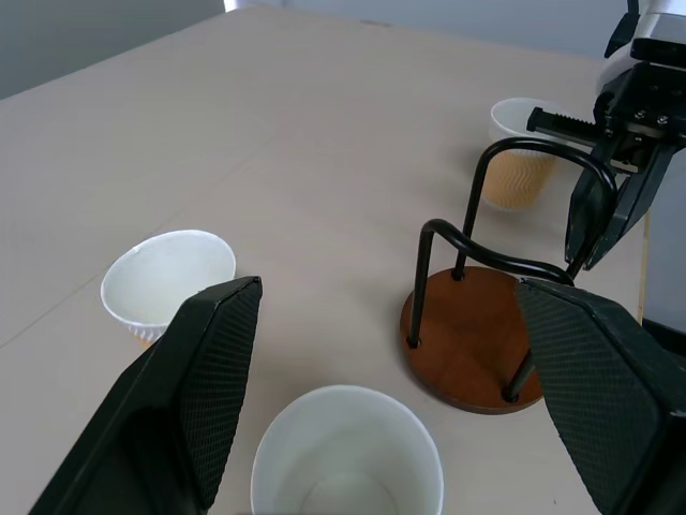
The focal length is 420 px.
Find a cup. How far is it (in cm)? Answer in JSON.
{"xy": [346, 451], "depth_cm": 22.2}
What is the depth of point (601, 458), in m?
0.070
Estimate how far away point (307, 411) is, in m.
0.194
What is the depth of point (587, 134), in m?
0.242
